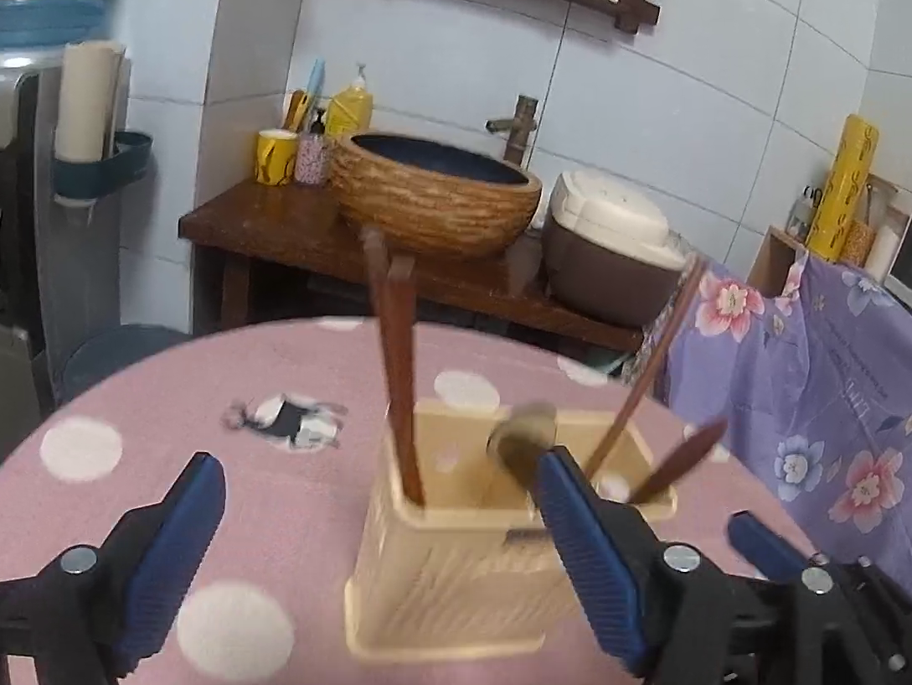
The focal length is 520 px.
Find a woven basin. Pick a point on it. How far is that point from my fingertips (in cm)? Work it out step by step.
Where the fingertips would meet: at (380, 454), depth ≈ 13.1 cm
Woven basin: at (437, 198), depth ≈ 76.3 cm
Forward = object depth - fingertip depth = 76.3 - 13.1 = 63.2 cm
Right of the fingertips ≈ 8.6 cm
Down from the fingertips ≈ -22.0 cm
Straight-line distance = sqrt(forward^2 + right^2 + down^2) = sqrt(63.2^2 + 8.6^2 + (-22.0)^2) = 67.5 cm
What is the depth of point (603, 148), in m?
1.081
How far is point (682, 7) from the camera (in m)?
0.878
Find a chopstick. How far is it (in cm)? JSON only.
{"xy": [646, 376], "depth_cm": 25.9}
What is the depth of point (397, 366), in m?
0.208
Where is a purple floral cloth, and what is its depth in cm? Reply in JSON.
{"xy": [790, 357], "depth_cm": 74.8}
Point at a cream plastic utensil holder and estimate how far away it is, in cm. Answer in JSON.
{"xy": [465, 577], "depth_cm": 21.5}
